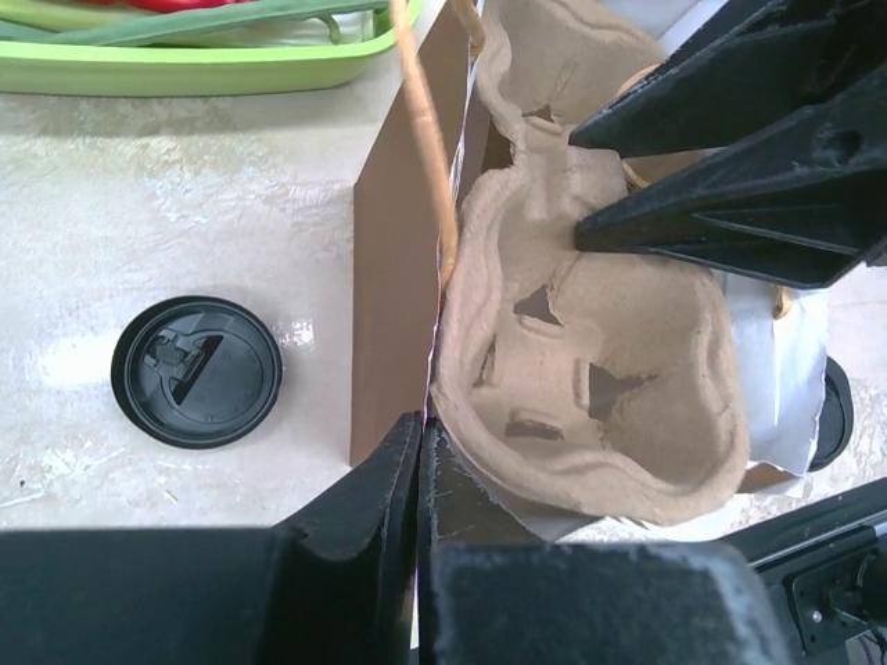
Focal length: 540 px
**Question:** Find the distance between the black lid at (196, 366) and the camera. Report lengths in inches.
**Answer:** 13.1 in

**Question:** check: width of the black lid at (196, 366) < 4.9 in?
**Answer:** yes

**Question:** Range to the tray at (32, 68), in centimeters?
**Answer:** 29.9 cm

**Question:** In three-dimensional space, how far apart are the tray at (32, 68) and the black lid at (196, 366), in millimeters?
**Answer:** 187 mm

